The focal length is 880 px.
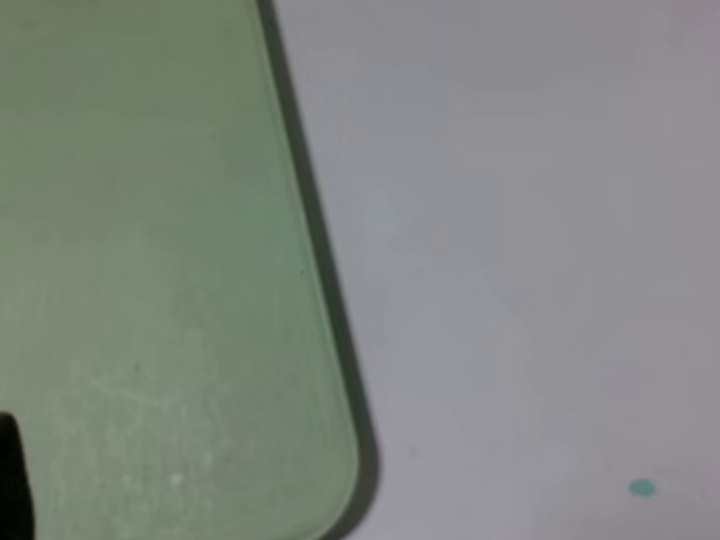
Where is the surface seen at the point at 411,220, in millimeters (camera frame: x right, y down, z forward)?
(22, -21, 377)

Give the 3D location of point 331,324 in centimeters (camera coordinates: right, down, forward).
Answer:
(-1.2, 2.2, 36.5)

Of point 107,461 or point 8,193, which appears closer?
point 107,461

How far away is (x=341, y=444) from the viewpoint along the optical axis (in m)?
0.348

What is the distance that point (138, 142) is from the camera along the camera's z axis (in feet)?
1.312

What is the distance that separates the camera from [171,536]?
1.141 ft

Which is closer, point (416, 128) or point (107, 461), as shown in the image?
point (107, 461)

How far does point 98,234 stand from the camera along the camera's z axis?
38.9 centimetres

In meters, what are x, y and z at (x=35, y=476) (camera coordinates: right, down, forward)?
(-0.037, 0.023, 0.102)

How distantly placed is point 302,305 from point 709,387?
16.1cm

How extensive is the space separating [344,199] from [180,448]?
12.3 centimetres

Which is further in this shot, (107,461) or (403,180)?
(403,180)

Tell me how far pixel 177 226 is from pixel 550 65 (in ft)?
0.581

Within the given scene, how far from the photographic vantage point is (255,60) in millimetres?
404

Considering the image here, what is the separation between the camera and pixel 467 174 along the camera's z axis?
14.90 inches

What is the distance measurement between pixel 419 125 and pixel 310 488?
16.0 centimetres

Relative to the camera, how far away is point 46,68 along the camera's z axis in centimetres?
41.9

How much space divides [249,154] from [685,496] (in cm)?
30.1

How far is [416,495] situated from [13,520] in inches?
10.37

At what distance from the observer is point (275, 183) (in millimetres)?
385

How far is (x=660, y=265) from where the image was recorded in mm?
354
